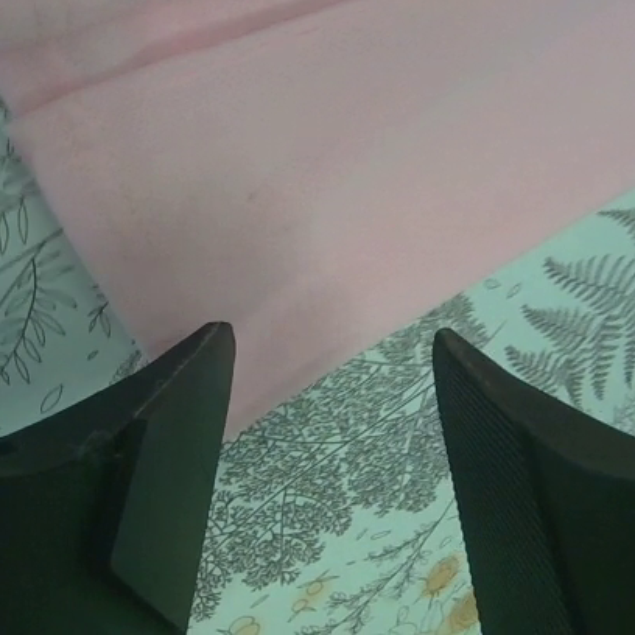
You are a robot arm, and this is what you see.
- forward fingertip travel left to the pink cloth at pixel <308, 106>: 0.058 metres
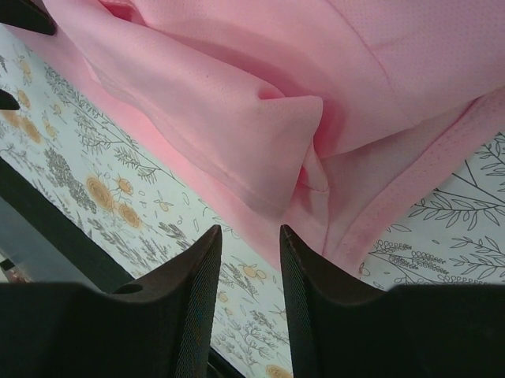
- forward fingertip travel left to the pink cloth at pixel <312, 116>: 0.024 metres
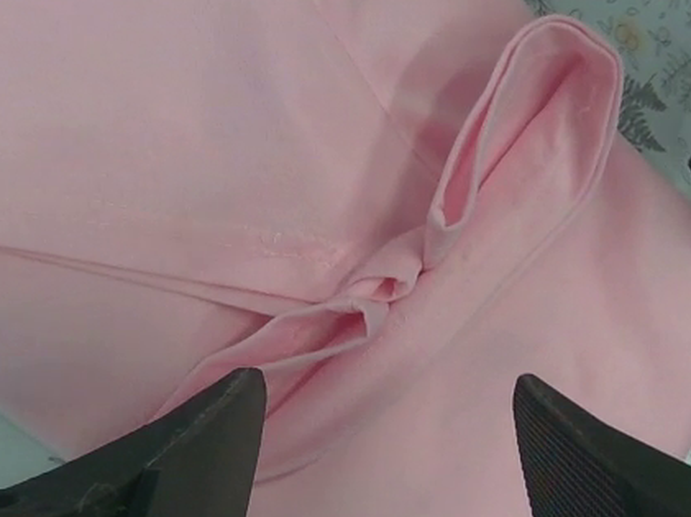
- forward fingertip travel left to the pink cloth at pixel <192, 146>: 0.088 metres
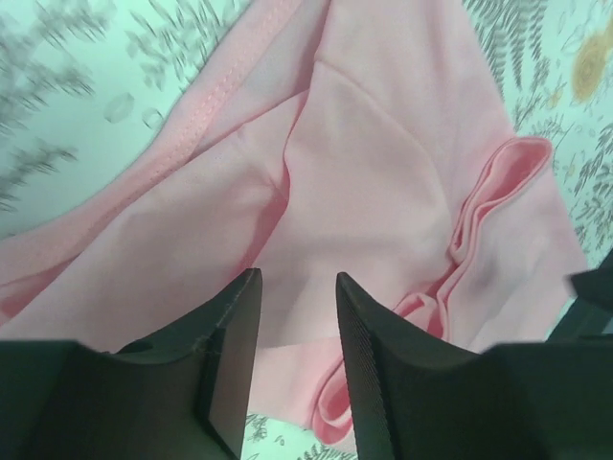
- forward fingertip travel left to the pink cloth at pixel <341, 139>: 0.056 metres
